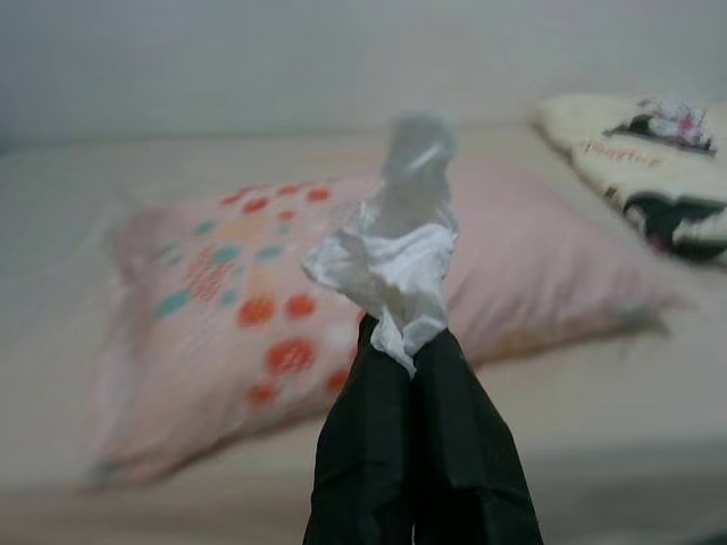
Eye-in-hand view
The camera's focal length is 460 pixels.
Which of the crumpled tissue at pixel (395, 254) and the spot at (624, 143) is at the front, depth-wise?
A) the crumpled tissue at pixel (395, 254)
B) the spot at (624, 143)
A)
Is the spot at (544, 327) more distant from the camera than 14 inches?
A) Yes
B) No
A)
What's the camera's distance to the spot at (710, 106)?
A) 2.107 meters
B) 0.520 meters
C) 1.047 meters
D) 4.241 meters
C)
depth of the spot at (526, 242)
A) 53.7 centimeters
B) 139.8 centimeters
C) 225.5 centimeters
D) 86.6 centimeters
A)
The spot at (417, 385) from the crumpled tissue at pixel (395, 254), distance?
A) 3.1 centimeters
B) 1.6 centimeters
A)
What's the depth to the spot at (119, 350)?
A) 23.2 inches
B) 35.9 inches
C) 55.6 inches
A)
